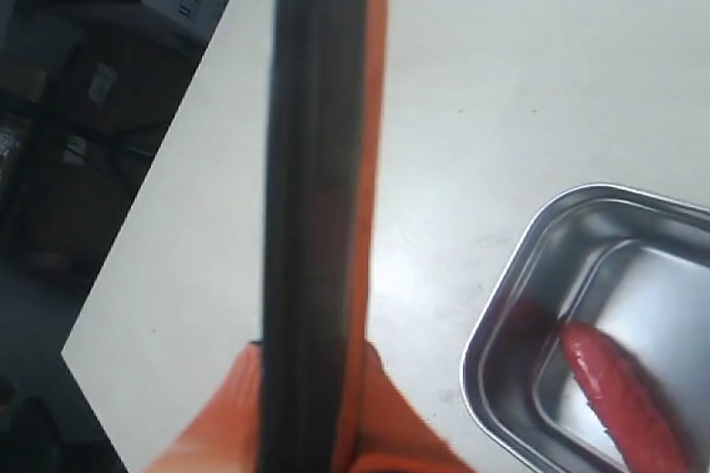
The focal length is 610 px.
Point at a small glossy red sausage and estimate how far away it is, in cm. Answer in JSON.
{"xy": [623, 402], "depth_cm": 32.2}
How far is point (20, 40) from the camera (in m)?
1.818
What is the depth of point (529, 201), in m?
0.434
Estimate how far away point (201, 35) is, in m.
1.662
